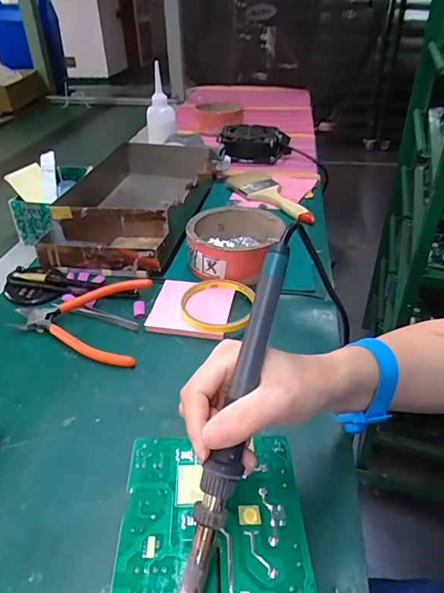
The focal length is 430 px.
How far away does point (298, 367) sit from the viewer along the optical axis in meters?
0.255

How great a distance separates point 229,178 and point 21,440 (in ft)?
1.929

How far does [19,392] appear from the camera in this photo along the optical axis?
0.393m

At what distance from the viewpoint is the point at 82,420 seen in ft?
1.204

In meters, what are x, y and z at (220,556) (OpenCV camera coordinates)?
(-0.001, 0.154, 0.256)

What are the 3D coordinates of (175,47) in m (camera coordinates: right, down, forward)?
(-0.125, -0.670, 1.161)

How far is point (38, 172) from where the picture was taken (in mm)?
631

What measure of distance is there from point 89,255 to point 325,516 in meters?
0.382

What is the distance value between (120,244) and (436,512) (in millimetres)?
951

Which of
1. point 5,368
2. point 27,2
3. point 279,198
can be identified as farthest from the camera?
point 27,2

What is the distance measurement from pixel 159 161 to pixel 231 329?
0.428 metres

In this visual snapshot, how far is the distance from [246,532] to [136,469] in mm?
86

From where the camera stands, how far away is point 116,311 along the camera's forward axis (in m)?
0.486

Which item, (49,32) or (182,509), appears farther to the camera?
(49,32)

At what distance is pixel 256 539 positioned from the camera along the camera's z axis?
266 mm

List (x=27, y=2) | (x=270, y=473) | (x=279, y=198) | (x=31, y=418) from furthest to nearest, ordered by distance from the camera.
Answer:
1. (x=27, y=2)
2. (x=279, y=198)
3. (x=31, y=418)
4. (x=270, y=473)

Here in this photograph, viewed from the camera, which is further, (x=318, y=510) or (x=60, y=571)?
(x=318, y=510)

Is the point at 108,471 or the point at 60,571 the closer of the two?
the point at 60,571

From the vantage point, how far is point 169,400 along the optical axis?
0.380 metres

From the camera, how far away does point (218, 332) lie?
443 mm

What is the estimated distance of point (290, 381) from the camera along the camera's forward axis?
241 millimetres

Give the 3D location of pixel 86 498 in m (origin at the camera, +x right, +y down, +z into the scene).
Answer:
(-0.098, 0.145, 0.311)

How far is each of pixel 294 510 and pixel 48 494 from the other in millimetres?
175
